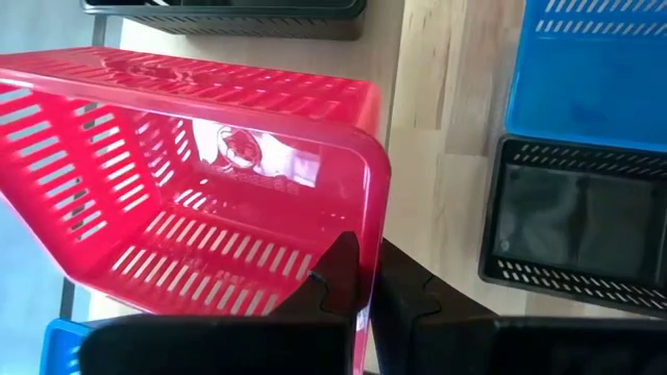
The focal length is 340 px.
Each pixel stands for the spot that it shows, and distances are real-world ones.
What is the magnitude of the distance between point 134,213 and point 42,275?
1.934m

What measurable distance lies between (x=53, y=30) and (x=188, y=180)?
2.151 metres

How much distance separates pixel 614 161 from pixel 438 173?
133 mm

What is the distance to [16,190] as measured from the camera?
139 millimetres

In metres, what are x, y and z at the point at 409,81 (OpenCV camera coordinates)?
(0.071, -0.106, 0.329)

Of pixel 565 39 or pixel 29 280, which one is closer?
pixel 565 39

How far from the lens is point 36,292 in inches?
62.29

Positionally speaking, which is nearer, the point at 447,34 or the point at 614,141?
the point at 614,141

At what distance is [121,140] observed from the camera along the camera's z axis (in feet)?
0.570

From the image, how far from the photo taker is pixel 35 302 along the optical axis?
1.581 m

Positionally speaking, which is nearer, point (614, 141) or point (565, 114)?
point (614, 141)

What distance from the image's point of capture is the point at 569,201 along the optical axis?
28.7 cm

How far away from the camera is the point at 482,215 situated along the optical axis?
306 millimetres

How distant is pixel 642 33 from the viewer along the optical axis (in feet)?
0.886

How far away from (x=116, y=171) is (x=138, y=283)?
60mm

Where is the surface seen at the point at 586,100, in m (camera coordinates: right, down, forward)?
(0.214, -0.077, 0.286)

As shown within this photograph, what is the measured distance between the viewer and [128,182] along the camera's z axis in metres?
0.180
